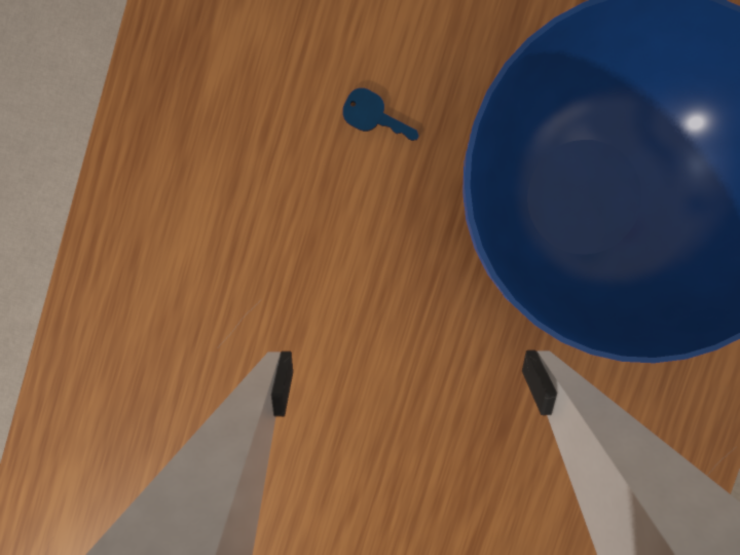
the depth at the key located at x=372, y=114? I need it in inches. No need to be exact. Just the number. 13
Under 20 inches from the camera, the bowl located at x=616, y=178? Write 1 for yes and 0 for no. 1
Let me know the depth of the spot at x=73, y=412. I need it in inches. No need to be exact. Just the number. 14
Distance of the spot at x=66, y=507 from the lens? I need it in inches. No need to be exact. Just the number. 14
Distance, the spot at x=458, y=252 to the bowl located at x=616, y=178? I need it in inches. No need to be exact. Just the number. 5
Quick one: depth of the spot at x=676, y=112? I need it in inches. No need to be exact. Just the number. 12
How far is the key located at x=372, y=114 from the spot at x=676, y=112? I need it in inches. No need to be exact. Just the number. 8
